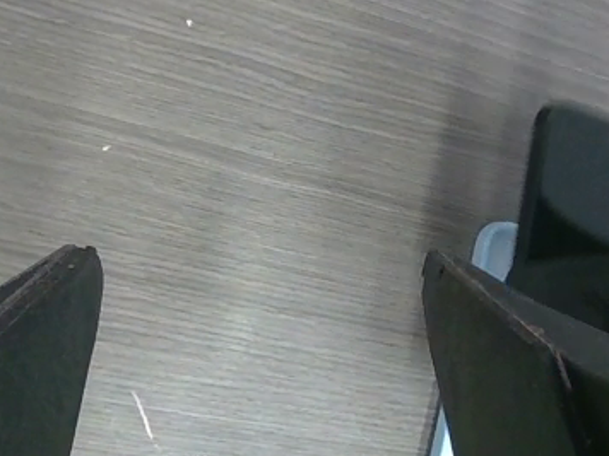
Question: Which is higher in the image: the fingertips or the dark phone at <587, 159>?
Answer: the dark phone at <587, 159>

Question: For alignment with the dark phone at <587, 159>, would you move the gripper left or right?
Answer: right

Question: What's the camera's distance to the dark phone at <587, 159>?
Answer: 30.3 centimetres

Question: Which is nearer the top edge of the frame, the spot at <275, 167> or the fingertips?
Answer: the spot at <275, 167>

